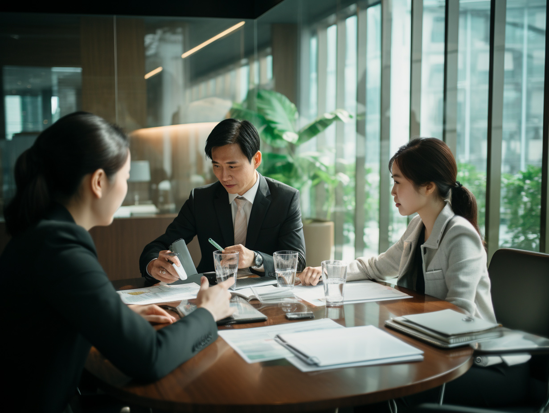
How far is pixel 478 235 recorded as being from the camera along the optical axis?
1.73 meters

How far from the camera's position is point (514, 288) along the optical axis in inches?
68.6

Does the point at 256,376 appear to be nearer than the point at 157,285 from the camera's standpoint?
Yes

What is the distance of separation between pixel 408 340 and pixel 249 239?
1294 mm

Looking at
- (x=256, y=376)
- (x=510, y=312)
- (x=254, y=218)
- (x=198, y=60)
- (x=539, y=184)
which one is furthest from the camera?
(x=198, y=60)

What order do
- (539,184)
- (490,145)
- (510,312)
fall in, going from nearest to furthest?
(510,312) → (490,145) → (539,184)

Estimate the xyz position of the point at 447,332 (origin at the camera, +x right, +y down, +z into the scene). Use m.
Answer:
(0.44, 0.32, 1.15)

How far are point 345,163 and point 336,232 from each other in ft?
2.57

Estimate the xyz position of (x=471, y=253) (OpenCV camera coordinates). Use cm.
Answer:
(73, 18, 167)

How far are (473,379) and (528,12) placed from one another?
3221 millimetres

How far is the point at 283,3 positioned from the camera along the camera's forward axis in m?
4.77

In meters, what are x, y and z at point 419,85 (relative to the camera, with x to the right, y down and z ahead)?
(1.19, -1.00, 3.71)

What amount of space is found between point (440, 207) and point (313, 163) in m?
2.98

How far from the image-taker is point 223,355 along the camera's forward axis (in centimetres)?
110

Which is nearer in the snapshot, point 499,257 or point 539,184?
point 499,257

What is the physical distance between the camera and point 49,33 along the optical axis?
4.47 metres

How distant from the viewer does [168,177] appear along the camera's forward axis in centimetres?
482

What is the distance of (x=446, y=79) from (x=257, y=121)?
221 centimetres

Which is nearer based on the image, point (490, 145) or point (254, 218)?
point (254, 218)

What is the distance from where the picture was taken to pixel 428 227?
1.93 metres

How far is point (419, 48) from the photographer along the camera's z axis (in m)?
3.65

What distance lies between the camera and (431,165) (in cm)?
185

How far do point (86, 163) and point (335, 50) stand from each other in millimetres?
4238
